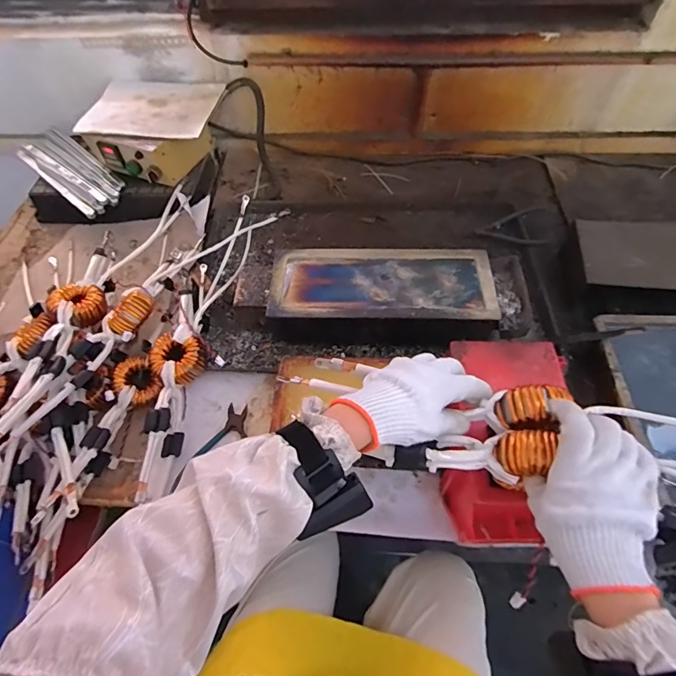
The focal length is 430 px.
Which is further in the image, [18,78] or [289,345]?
[18,78]

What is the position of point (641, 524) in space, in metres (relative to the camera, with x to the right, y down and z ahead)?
(0.235, 0.144, 0.336)

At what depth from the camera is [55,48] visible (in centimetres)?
91.3

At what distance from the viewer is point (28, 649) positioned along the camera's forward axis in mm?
226

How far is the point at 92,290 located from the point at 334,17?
67.6 cm

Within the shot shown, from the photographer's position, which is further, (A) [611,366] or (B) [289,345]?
(B) [289,345]

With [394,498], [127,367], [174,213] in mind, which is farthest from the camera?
[174,213]

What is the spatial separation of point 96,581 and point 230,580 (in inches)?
3.09

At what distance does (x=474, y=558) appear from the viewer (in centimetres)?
119.8

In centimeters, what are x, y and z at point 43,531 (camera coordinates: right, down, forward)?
(-38.5, 25.2, 56.7)

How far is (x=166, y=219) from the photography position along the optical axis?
828 millimetres

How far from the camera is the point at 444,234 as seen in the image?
33.51 inches

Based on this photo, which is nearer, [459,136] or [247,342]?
[247,342]

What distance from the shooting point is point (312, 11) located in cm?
82.9

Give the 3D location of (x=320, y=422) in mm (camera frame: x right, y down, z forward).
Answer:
(-14, 67, 346)

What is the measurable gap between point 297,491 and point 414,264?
1.525 ft

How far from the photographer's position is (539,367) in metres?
0.543

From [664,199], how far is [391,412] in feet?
3.106

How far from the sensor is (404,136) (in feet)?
3.328

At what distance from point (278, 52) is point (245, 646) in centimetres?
101.2

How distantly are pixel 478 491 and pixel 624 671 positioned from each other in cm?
18.1

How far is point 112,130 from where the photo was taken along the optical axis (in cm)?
85.9

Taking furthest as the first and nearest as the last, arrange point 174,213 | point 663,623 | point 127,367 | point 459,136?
point 459,136, point 174,213, point 127,367, point 663,623
